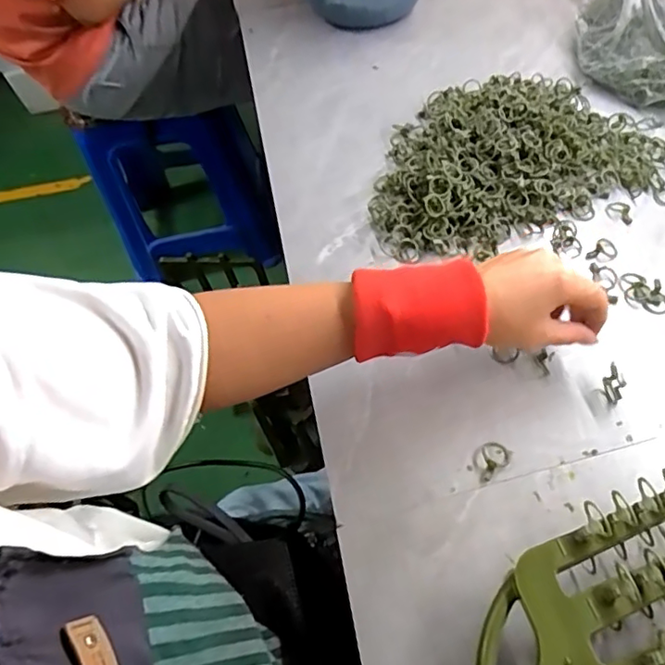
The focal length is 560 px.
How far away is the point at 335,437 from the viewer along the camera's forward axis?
17.89 inches

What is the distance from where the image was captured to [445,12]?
82.9 cm

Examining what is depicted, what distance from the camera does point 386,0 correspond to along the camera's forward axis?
0.760 meters

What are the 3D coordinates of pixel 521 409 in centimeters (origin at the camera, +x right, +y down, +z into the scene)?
(16.1, 6.5, 44.9)

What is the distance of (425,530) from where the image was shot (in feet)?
1.339

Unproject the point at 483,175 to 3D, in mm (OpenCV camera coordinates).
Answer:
(164, -167, 571)

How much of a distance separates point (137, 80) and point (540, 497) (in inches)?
40.32

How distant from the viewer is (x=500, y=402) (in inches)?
17.96

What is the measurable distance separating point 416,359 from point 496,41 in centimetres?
55.2

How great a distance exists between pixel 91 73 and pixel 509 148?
32.69 inches

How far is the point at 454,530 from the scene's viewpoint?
15.92 inches

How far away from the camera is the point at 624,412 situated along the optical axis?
43.4 cm

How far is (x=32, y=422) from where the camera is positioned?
0.884 feet

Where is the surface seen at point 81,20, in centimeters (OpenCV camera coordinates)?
(-41.0, -52.3, 98.6)

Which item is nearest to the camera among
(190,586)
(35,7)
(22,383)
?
(22,383)

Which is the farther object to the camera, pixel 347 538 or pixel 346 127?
pixel 346 127

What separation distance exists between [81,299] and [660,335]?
453mm

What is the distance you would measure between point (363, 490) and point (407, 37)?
652mm

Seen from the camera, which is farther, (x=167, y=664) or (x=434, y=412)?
(x=434, y=412)

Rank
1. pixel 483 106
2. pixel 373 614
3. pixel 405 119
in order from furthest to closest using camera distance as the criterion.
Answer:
pixel 405 119 > pixel 483 106 > pixel 373 614

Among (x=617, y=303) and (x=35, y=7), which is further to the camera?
(x=35, y=7)

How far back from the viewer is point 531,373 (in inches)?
18.32

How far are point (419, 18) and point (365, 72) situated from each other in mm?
149
